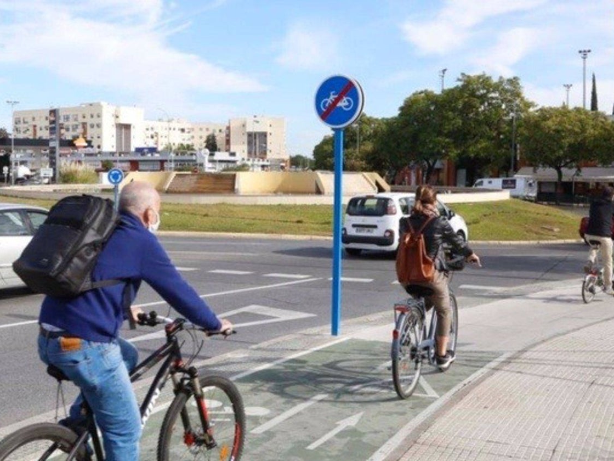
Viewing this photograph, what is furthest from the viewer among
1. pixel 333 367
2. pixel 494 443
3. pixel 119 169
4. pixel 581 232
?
pixel 119 169

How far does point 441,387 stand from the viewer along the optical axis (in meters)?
6.72

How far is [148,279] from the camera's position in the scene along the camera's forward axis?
3.62m

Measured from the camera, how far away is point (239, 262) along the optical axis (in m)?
18.1

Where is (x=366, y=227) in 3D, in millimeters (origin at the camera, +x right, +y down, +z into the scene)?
(1473, -75, 19682)

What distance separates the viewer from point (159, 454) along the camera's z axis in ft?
13.1

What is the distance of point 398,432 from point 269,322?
506 cm

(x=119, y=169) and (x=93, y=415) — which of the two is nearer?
(x=93, y=415)

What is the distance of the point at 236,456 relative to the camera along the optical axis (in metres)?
4.54

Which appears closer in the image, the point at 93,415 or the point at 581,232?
the point at 93,415

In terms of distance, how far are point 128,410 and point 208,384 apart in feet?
2.27

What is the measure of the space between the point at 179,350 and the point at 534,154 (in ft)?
227

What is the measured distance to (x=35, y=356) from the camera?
826cm

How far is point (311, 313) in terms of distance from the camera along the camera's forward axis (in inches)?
442

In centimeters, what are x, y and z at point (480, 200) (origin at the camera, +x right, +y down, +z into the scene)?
(969, -167, 4437)

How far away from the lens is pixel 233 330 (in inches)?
160

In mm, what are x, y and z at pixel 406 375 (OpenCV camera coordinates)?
(797, 1162, 6368)

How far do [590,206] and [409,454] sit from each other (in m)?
8.50

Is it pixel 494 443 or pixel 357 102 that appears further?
pixel 357 102

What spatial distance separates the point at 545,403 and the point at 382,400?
1250 millimetres

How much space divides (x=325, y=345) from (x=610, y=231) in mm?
6139

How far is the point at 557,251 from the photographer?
2350 cm

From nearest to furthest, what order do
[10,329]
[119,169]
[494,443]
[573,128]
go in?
[494,443] → [10,329] → [119,169] → [573,128]
